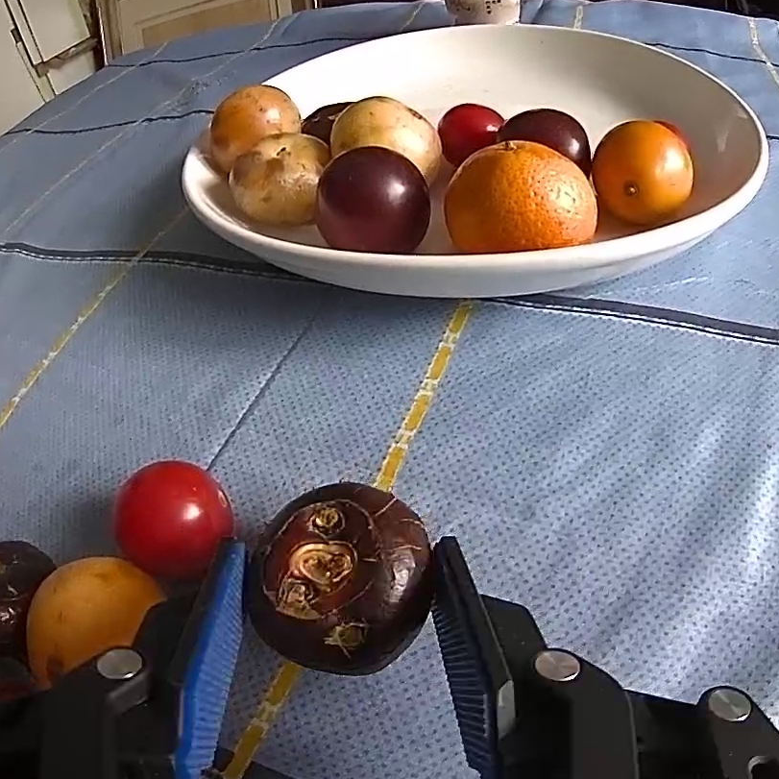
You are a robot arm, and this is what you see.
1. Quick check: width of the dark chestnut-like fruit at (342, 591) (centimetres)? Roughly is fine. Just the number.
4
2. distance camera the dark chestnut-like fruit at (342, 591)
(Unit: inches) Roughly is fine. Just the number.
4
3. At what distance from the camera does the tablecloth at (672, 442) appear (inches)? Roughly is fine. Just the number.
6
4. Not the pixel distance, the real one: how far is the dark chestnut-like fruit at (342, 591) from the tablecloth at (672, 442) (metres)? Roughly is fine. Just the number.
0.10
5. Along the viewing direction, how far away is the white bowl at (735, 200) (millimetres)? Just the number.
149
